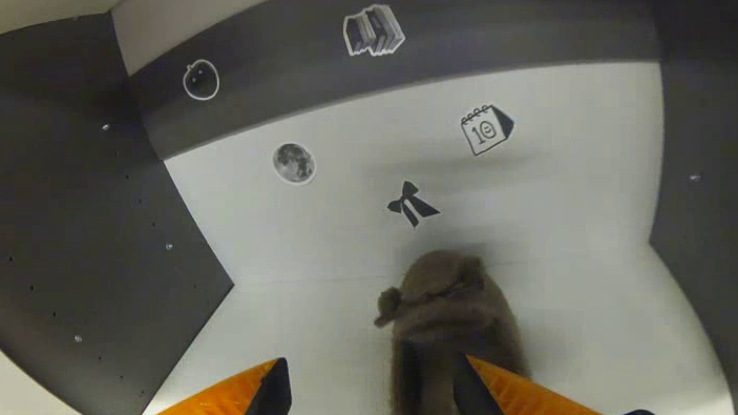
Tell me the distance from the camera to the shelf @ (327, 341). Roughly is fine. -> Approx. 28 cm
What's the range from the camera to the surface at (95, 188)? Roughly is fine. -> Approx. 24 cm
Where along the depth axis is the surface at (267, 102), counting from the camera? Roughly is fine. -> Approx. 27 cm
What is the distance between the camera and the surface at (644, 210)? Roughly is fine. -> Approx. 24 cm
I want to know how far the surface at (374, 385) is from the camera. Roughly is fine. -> Approx. 22 cm
